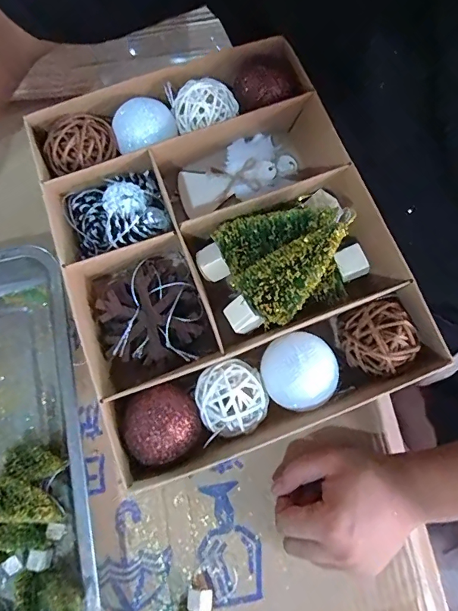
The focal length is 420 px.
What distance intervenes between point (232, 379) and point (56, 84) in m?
0.448

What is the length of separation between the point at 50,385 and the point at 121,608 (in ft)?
0.695

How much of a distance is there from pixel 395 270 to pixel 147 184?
146 mm

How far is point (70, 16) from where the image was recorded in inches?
10.73

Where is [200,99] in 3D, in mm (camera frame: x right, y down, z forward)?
(-17, -121, 231)

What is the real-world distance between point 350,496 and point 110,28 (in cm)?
41.2

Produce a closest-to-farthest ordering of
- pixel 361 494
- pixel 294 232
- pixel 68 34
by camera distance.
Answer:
1. pixel 294 232
2. pixel 68 34
3. pixel 361 494

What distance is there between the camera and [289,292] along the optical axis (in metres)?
0.203

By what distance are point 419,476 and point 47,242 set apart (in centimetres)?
43.4

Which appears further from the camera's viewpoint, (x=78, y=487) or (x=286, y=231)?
(x=78, y=487)

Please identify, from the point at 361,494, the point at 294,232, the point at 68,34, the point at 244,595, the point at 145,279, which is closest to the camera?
the point at 294,232

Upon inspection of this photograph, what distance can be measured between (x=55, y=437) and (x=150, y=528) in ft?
0.417

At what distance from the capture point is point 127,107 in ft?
0.781

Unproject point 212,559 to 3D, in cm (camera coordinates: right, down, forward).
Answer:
(-1.6, 23.0, 41.9)

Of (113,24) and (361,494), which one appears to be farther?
(361,494)

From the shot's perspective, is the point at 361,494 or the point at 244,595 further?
the point at 244,595

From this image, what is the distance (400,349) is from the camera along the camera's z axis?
8.22 inches

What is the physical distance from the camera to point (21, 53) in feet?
1.007

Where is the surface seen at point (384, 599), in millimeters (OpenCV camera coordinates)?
(140, 261, 418)

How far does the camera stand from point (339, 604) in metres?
0.417

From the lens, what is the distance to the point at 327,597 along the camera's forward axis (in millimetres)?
417

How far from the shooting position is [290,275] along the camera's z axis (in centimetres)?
20.2

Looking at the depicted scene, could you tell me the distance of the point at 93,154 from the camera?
0.752 feet
